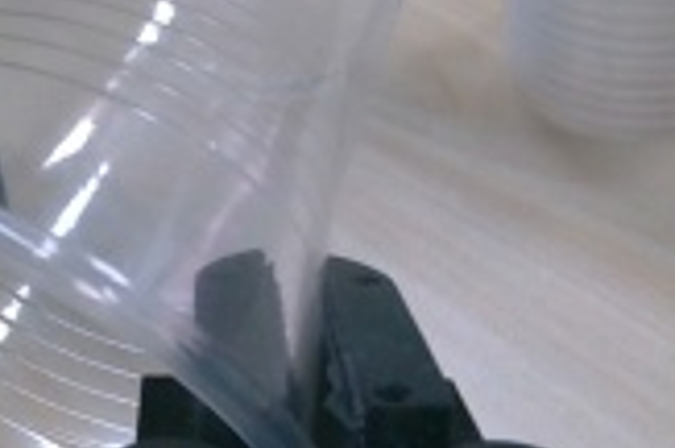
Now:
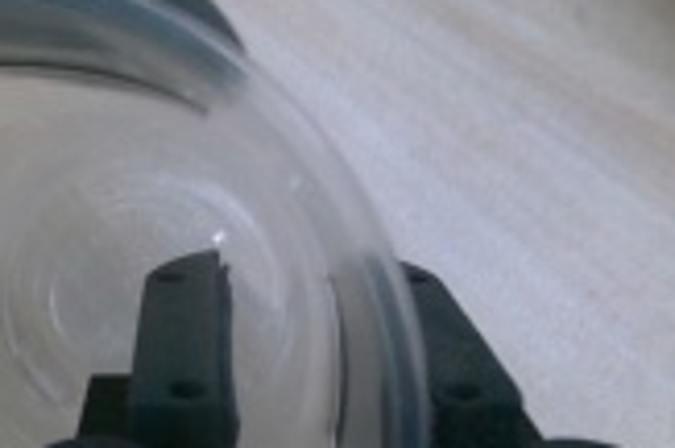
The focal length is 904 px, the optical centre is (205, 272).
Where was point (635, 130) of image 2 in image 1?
[524, 213]
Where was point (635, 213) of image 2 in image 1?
[526, 269]
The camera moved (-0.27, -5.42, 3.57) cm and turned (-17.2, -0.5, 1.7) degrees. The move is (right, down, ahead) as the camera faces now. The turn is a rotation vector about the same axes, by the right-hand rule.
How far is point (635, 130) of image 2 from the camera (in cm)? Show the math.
Match in image 1: (524, 213)
Lens distortion: small
Without the rotation = (524, 213) rotated by (17.2, 0.5, -1.7) degrees = (549, -85)
Disparity in y = -85 − 130 = -215 px
Pixels from centre = -85 − 272 = -357 px
Depth = (focal length × move down − pixels from centre × move ahead) ÷ disparity = (904 × (-5.42) − (-357) × 3.57) ÷ (-215) = (-4899.68 − (-1274.49)) ÷ (-215) = -3625.19 ÷ (-215) = 16.9 cm
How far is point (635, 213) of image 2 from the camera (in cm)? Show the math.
Match in image 1: (526, 269)
Lens distortion: small
Without the rotation = (526, 269) rotated by (17.2, 0.5, -1.7) degrees = (547, -22)
Disparity in y = -22 − 213 = -235 px
Pixels from centre = -22 − 272 = -294 px
Depth = (focal length × move down − pixels from centre × move ahead) ÷ disparity = (904 × (-5.42) − (-294) × 3.57) ÷ (-235) = (-4899.68 − (-1049.58)) ÷ (-235) = -3850.1 ÷ (-235) = 16.4 cm
